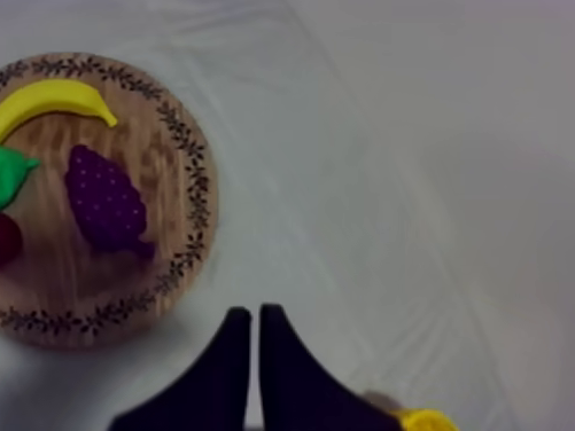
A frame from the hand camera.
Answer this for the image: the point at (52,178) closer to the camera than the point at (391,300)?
yes

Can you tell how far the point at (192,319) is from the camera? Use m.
Close to 0.42 m.

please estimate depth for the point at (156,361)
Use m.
The depth is 0.39 m.

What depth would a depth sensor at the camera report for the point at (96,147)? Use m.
The depth is 0.42 m.

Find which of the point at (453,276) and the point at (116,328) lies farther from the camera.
The point at (453,276) lies farther out.

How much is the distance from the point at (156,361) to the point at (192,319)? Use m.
Just about 0.05 m.

